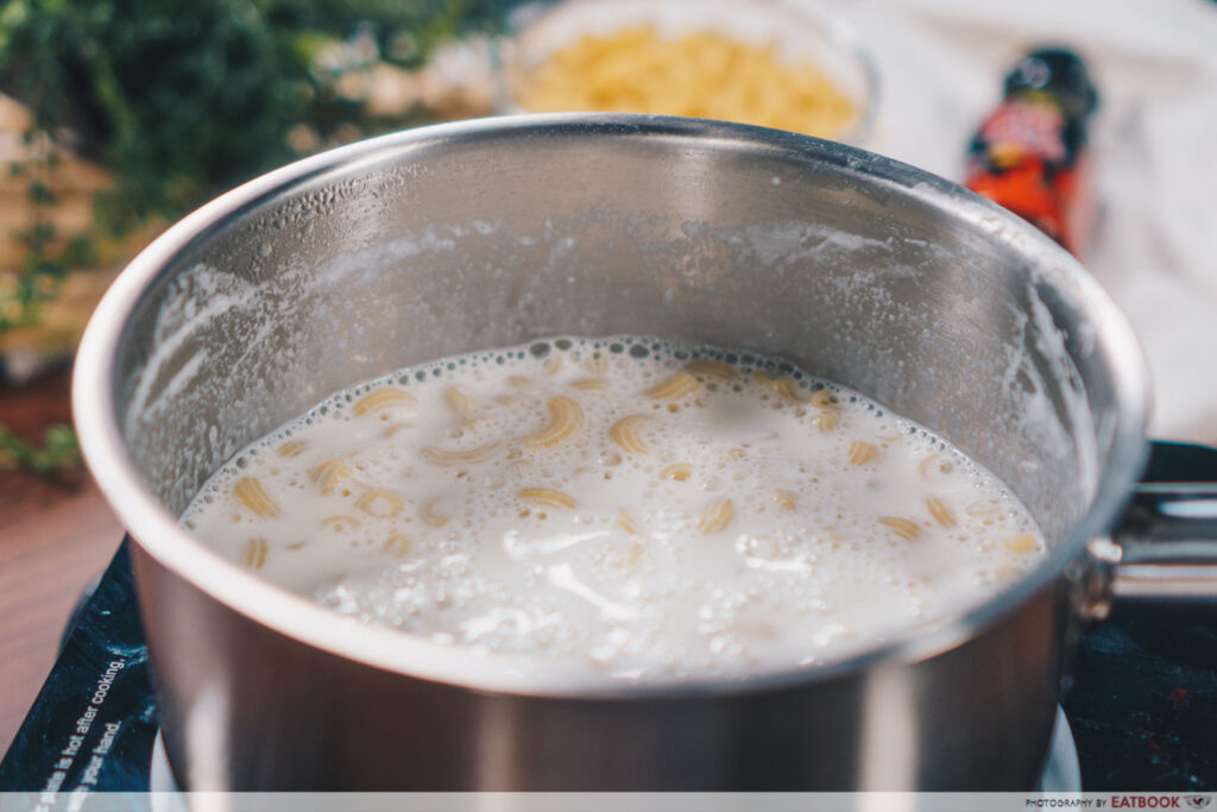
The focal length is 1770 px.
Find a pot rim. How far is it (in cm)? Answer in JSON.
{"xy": [510, 668], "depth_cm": 28.3}
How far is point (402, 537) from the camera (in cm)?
40.9
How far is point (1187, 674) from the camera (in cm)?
39.4
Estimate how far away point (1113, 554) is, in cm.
31.0
